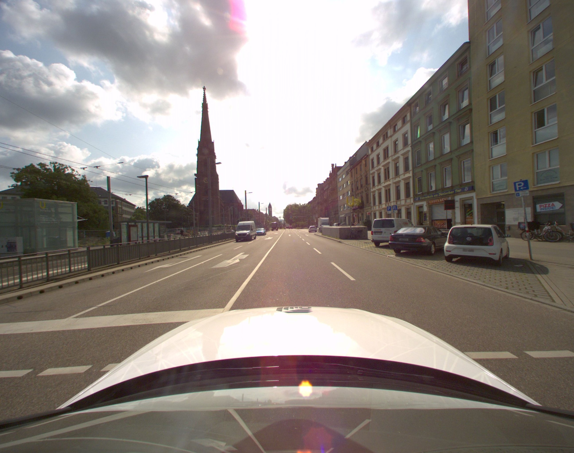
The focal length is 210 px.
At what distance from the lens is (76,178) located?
61017mm

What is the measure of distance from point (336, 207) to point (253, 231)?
47.6 metres

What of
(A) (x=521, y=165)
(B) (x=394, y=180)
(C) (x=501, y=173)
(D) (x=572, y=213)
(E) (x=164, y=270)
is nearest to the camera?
(E) (x=164, y=270)

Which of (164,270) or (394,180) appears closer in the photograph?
(164,270)

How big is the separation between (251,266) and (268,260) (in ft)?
5.55

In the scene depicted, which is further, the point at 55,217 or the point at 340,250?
the point at 55,217

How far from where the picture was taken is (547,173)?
13540 millimetres

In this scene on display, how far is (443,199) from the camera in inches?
891

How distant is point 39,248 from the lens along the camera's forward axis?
16345 millimetres

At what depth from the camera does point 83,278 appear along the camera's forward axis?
7603 mm

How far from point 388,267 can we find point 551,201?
14.4 metres

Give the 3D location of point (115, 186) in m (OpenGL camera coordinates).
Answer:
(-18.97, 4.11, -23.16)

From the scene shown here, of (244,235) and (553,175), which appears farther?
(244,235)

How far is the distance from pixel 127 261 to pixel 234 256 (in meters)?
5.17

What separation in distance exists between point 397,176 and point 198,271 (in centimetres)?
3184

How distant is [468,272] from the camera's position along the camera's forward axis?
6.59m

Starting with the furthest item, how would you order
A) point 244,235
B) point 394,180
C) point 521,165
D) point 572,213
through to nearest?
point 394,180, point 244,235, point 521,165, point 572,213

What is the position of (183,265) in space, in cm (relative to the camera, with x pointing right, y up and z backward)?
(-515, -189, -1025)

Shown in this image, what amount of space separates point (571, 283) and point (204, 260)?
1321cm

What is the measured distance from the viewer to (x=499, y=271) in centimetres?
672

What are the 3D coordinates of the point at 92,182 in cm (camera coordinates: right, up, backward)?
(-5982, 1279, -6465)

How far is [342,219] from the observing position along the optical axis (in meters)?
65.3

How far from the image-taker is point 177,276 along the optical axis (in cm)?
761
